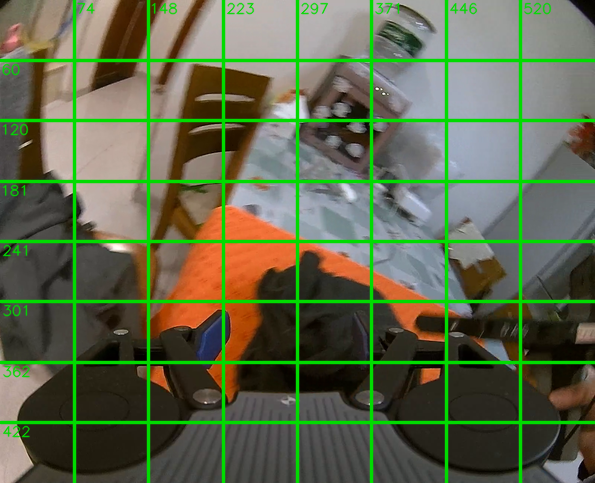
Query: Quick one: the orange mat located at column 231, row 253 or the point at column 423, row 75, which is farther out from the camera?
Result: the point at column 423, row 75
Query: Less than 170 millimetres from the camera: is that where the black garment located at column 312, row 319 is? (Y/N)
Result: N
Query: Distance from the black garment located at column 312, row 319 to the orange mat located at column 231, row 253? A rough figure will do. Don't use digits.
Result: one hundred ninety-four millimetres
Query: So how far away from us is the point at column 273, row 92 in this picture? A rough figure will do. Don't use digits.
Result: one thousand fourteen millimetres
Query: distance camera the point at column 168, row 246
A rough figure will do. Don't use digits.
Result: one thousand two hundred twenty-five millimetres
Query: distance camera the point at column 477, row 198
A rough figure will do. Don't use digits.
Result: one thousand three hundred fifteen millimetres
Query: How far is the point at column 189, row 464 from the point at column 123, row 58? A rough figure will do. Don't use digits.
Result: three thousand seven hundred fourteen millimetres
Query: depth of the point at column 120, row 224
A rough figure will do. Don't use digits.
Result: one thousand two hundred two millimetres
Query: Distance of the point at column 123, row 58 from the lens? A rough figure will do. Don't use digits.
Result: two thousand two hundred thirty millimetres
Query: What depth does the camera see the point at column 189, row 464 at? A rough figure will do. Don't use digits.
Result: thirty-seven millimetres
